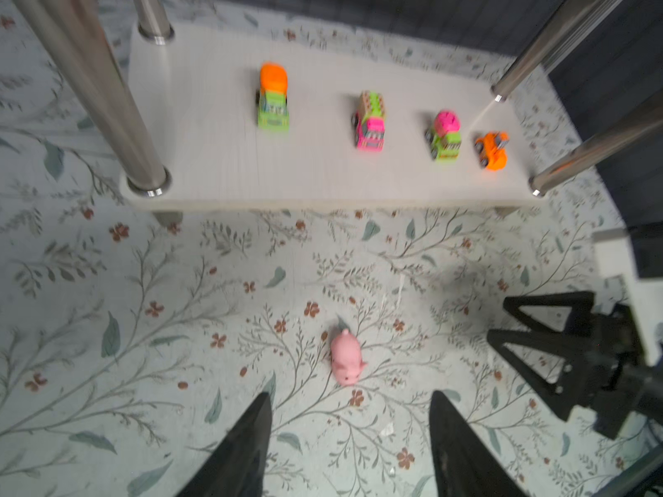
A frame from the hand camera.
(1) At which pixel can you see the loose pig, and how far away, in m?
Solution: (345, 360), 0.27 metres
(2) Checking: how far is pixel (297, 118) from my camera right now, in m? Use a full sentence.
Solution: The scene depth at pixel (297, 118) is 0.30 metres.
(3) distance camera pixel (558, 104)
Measure in m. Use a full sentence.
Solution: The distance from the camera to pixel (558, 104) is 0.59 metres.
